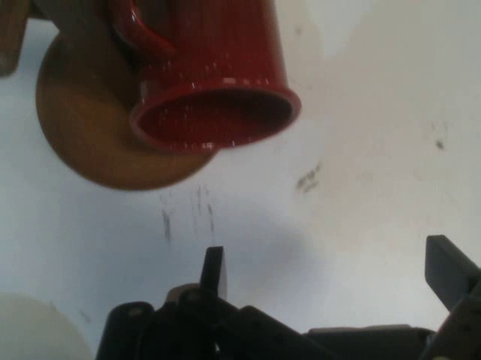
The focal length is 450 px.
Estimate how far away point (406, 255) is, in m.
0.352
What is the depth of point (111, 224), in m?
0.349
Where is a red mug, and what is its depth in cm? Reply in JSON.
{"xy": [194, 104], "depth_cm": 32.4}
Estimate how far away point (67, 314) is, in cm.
33.7
